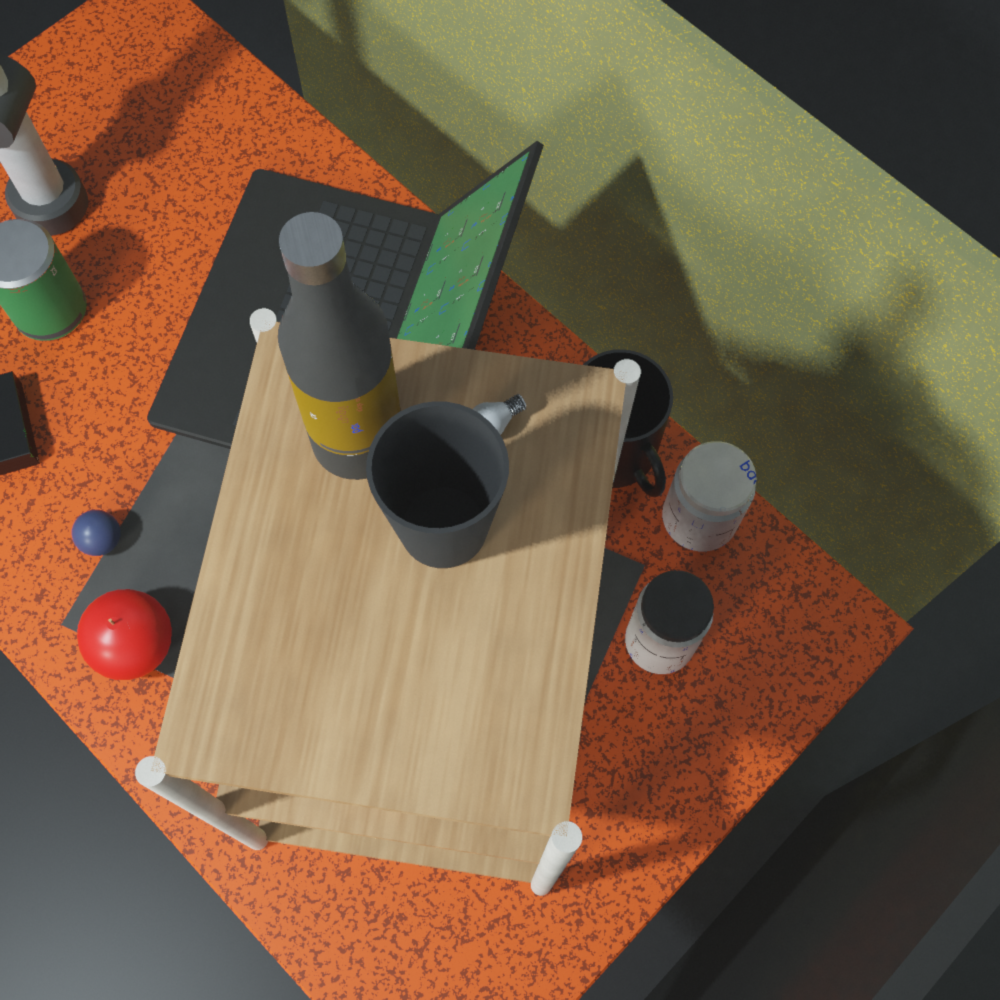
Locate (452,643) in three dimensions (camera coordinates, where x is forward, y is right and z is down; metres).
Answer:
(0.766, -0.029, 0.087)

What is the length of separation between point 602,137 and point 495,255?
0.971ft

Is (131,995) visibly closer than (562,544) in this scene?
No

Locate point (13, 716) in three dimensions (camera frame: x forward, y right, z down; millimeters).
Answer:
(1779, -684, 304)

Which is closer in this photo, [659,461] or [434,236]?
[659,461]

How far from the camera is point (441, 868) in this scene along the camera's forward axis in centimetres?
107.3

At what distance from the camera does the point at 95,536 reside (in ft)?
3.73

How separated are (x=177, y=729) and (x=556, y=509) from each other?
265 mm

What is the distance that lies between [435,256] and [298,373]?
59.4 centimetres

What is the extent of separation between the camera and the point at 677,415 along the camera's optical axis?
1.66m

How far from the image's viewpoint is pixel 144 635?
1.08 meters

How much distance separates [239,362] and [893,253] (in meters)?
0.62

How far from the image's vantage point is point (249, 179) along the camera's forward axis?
4.301 feet

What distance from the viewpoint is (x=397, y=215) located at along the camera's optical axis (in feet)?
4.25

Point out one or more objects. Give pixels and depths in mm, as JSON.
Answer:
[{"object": "bottle", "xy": [334, 348], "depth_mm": 657}, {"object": "jar", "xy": [669, 621], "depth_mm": 1032}]

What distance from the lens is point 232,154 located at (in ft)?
4.38

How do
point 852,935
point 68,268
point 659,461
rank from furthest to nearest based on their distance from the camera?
point 68,268
point 659,461
point 852,935

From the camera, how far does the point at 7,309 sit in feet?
3.94
